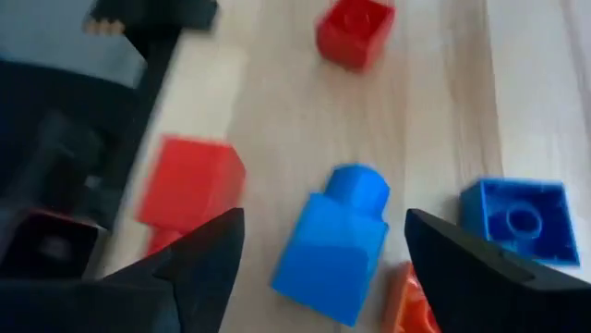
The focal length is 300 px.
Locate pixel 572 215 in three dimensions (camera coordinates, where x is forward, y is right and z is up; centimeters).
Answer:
(13.3, 12.4, -2.2)

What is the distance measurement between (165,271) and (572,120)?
19.2 centimetres

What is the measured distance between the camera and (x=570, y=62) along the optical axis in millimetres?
160

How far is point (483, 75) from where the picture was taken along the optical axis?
6.35 inches

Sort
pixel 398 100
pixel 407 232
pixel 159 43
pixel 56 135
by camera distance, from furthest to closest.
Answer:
pixel 159 43
pixel 398 100
pixel 56 135
pixel 407 232

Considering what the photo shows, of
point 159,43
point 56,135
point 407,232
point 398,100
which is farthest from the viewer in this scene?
point 159,43

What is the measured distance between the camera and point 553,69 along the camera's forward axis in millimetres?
159

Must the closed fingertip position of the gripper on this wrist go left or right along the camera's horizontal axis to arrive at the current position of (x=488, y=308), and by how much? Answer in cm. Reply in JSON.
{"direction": "right", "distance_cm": 3.2}

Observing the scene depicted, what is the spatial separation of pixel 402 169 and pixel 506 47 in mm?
98

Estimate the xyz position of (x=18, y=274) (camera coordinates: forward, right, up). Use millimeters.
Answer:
(105, -98, -38)

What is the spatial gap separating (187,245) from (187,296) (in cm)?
1.3

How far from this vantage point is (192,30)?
187mm

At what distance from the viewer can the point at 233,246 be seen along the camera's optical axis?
9.2 cm

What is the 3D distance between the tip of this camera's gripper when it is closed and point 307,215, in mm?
7

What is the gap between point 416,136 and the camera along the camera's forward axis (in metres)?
0.151

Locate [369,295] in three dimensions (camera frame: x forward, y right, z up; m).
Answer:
(0.127, 0.031, -0.054)

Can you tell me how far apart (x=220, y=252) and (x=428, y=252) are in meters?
0.061

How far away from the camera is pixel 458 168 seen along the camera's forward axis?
144mm

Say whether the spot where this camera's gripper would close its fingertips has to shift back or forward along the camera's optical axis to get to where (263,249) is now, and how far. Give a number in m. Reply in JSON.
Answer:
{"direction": "forward", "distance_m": 0.028}

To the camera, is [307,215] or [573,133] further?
[573,133]

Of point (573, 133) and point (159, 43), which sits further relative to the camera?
point (159, 43)

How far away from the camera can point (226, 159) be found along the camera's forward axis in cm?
12.3

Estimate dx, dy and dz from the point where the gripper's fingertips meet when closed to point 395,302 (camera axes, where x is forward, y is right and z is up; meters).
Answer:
(0.006, 0.028, -0.033)

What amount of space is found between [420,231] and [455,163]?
0.222 ft

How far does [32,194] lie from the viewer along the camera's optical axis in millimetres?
111

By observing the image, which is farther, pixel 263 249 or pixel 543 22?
pixel 543 22
